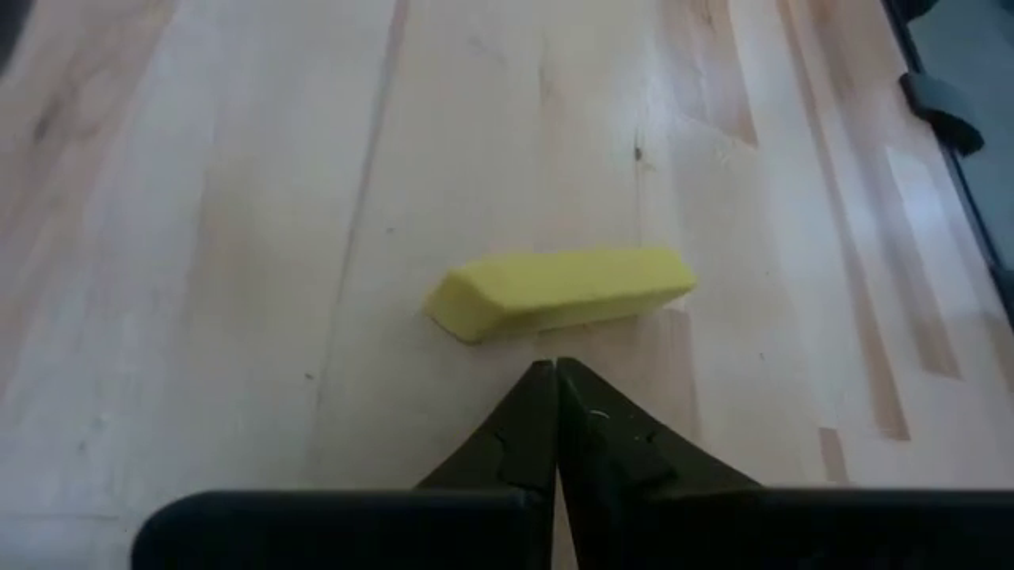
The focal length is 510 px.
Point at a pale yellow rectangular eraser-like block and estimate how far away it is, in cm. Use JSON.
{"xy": [563, 293], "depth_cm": 10.5}
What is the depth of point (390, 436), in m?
0.098
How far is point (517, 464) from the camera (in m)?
0.062
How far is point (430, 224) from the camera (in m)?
0.120
